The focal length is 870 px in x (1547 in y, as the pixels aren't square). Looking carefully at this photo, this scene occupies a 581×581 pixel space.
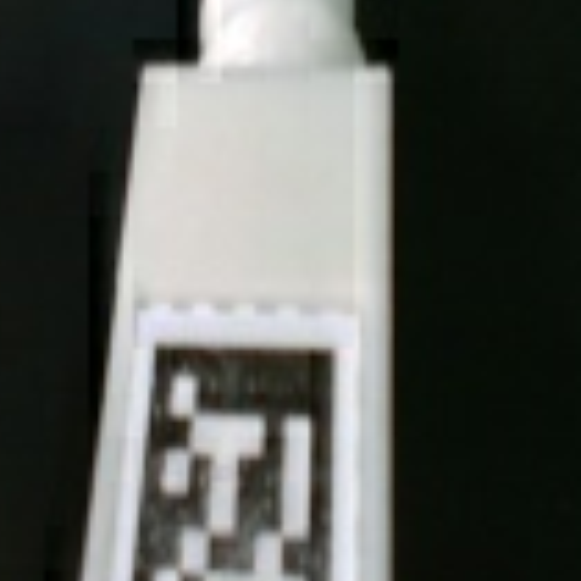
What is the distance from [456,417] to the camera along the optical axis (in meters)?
0.126

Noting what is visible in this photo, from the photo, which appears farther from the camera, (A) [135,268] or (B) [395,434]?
(B) [395,434]

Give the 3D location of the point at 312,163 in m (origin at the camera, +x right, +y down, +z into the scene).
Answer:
(0.003, -0.008, 0.102)

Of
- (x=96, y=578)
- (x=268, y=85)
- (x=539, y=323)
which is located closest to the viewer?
(x=96, y=578)

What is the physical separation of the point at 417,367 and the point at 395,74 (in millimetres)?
33

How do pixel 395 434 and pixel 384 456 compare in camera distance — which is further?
pixel 395 434

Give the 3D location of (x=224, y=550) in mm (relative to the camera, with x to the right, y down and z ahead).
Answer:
(-7, 15, 86)

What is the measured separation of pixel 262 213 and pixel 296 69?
1.3 centimetres

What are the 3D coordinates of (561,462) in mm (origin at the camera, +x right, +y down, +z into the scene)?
(38, 13, 123)

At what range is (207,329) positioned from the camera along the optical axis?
0.311 ft

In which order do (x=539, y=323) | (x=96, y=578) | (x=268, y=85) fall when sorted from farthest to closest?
(x=539, y=323) > (x=268, y=85) > (x=96, y=578)

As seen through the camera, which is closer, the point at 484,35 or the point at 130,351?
the point at 130,351

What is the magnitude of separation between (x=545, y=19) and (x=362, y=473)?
8.0 cm

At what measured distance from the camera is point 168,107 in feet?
0.347

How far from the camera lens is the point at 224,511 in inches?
3.45

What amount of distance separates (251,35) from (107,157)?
1.50 inches

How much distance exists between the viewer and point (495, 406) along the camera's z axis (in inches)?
4.97

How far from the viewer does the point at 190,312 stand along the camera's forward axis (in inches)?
3.77

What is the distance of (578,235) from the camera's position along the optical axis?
135mm

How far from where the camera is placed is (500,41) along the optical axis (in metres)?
0.149

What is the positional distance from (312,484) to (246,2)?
0.047m

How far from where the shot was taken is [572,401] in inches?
4.96
